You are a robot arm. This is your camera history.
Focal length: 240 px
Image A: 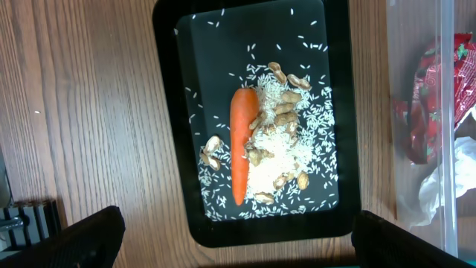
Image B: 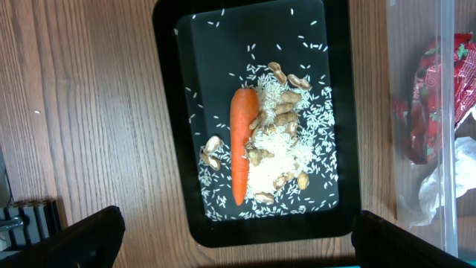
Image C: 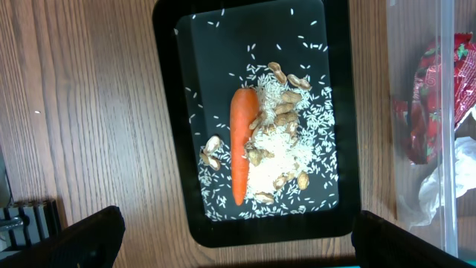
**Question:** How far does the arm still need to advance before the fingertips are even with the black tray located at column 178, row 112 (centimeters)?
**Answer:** Estimated 19.5 centimetres.

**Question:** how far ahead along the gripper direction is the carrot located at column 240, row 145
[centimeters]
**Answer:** Something like 16.2 centimetres.

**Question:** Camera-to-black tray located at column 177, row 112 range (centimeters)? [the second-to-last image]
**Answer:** Depth: 28.3 centimetres.

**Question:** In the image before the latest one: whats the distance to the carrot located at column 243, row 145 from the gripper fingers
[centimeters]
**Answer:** Around 17.0 centimetres to the carrot located at column 243, row 145.

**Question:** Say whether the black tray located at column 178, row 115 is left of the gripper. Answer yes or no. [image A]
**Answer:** yes

